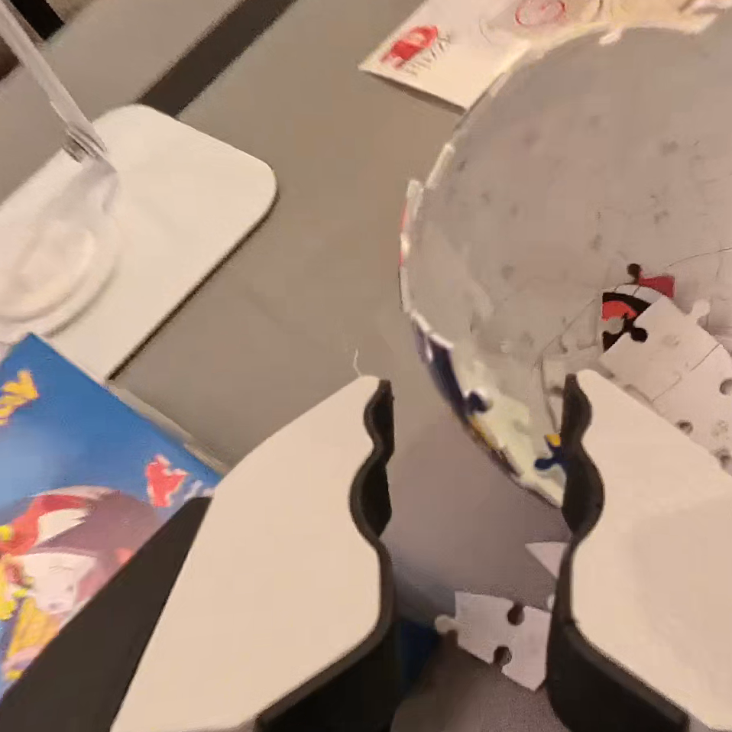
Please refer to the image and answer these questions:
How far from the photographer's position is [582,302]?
0.18 m

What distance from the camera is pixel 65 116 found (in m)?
0.37

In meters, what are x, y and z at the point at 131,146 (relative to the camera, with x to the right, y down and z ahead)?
(-0.127, -0.123, 0.404)

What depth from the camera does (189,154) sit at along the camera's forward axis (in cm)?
37.9

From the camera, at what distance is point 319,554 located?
3.23 inches

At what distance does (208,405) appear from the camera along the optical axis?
0.28 meters

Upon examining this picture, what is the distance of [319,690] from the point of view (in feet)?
0.21

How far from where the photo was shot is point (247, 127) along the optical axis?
1.245ft

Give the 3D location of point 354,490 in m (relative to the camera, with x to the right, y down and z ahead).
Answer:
(-0.001, 0.019, 0.093)

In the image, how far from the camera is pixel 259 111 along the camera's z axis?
15.10 inches

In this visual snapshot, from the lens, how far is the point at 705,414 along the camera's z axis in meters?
0.16

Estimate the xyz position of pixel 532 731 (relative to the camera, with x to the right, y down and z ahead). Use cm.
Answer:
(5.0, 10.9, 16.5)

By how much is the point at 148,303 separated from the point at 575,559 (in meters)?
0.29
